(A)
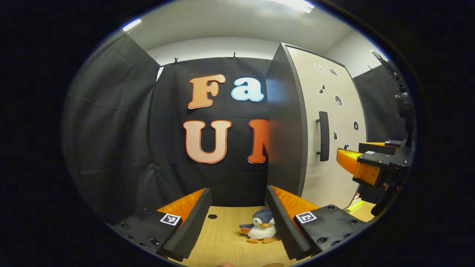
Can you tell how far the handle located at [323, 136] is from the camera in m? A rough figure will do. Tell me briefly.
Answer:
Looks like 0.24 meters.
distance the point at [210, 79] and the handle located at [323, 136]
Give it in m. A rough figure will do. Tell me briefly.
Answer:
0.85 meters
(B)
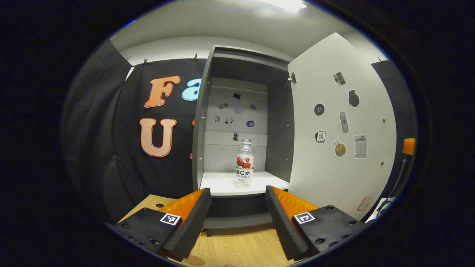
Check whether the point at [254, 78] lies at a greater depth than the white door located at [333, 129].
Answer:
yes
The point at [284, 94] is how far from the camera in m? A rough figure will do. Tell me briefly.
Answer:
0.52 meters or so.
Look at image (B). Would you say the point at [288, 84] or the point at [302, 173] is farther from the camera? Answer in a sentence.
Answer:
I think the point at [288, 84].
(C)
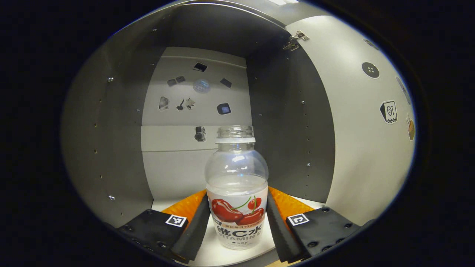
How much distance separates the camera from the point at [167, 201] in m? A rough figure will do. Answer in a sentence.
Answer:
Its depth is about 0.25 meters.
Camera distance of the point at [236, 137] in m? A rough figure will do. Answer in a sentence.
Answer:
It's roughly 0.11 meters from the lens.
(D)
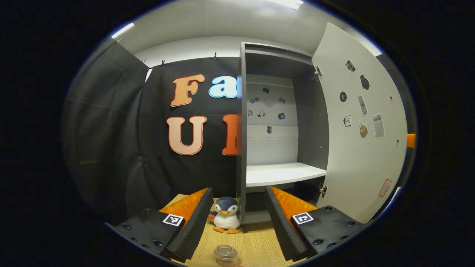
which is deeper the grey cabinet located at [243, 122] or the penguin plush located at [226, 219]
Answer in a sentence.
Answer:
I'd go with the penguin plush.
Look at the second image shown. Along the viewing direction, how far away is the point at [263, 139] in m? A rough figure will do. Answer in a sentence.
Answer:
The point at [263, 139] sits about 0.67 meters away.
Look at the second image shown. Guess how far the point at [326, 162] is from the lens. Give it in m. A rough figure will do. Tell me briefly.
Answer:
Roughly 0.25 meters from the viewpoint.
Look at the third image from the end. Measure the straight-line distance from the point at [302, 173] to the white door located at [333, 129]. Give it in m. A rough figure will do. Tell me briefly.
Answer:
Around 0.20 meters, point to point.
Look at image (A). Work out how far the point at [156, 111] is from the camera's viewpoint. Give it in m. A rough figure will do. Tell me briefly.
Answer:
Close to 0.73 meters.
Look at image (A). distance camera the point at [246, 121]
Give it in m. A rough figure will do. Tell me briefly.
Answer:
Roughly 0.74 meters from the viewpoint.
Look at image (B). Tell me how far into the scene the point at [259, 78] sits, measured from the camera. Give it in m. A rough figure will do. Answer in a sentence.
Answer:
It's 0.61 meters away.
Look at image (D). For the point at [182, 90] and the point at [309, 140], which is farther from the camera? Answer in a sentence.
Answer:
The point at [182, 90], it's more distant.
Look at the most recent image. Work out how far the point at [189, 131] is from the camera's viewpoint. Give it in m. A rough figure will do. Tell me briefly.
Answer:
Looks like 0.78 meters.
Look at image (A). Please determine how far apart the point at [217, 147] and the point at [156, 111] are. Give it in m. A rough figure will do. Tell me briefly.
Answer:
roughly 0.57 meters
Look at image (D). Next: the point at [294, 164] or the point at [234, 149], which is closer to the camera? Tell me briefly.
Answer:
The point at [294, 164], by the look of it.
